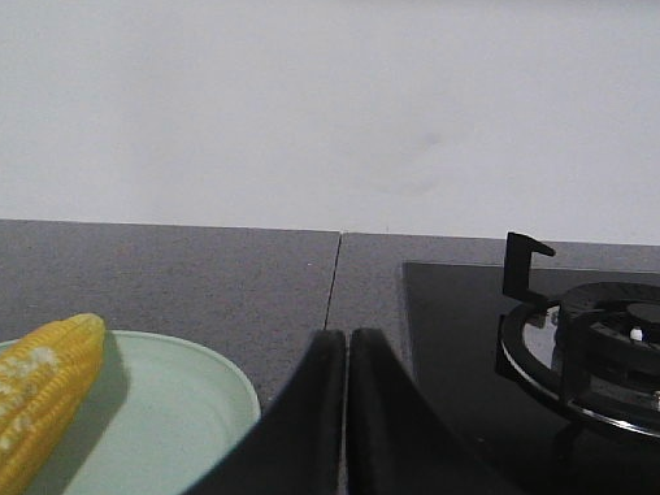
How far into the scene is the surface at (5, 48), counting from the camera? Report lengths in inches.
Estimated at 25.5 in.

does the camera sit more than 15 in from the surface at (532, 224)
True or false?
True.

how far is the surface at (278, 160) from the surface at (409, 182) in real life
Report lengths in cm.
roughly 13.9 cm

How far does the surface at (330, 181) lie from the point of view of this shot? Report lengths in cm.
Roughly 67.0 cm.

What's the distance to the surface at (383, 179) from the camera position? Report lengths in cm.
66.6 cm, roughly.

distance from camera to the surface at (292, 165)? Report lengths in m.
About 0.667 m.

